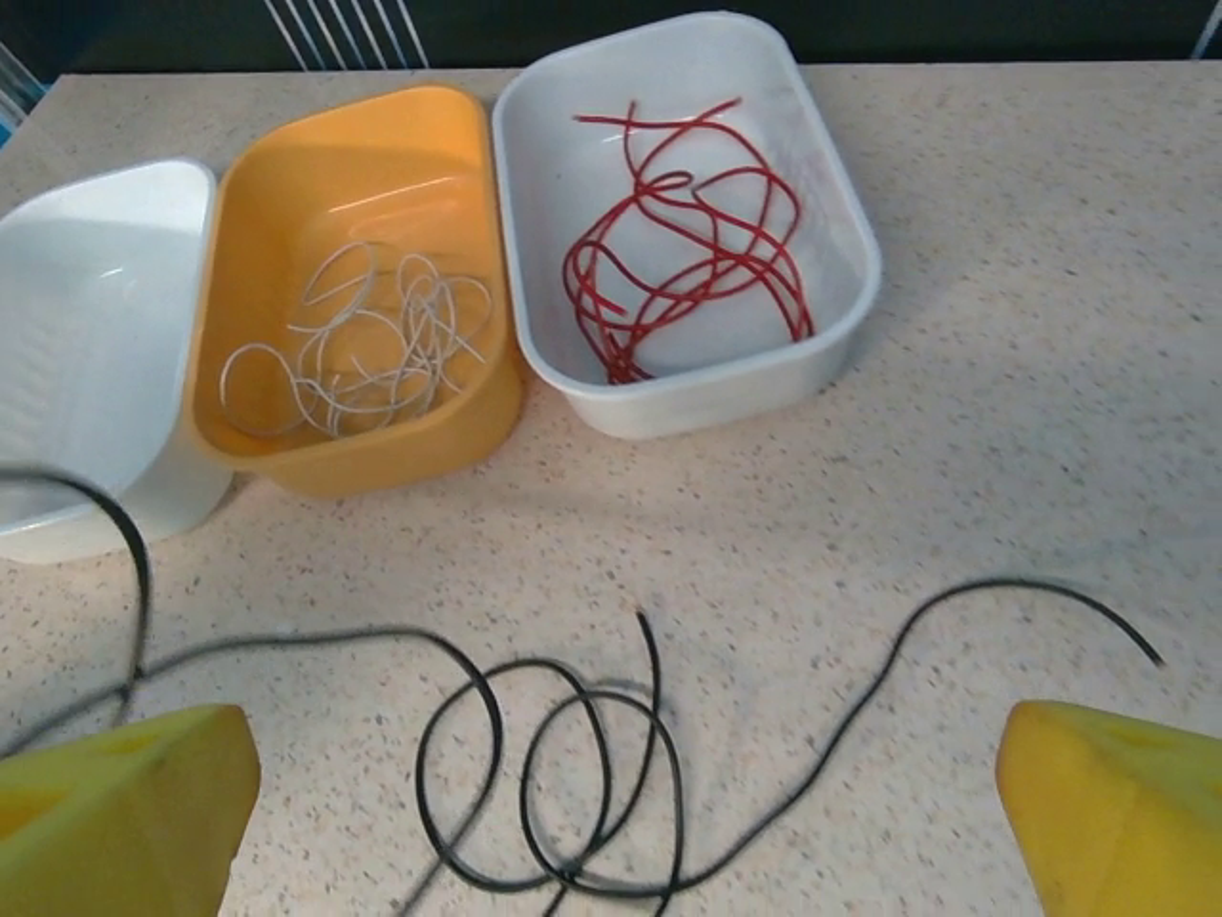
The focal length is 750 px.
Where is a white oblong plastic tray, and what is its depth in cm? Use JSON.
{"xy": [694, 62], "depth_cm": 43.9}
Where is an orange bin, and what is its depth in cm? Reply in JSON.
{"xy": [388, 170], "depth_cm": 47.6}
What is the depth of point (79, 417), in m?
0.457
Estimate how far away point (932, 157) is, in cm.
42.5
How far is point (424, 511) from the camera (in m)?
0.383
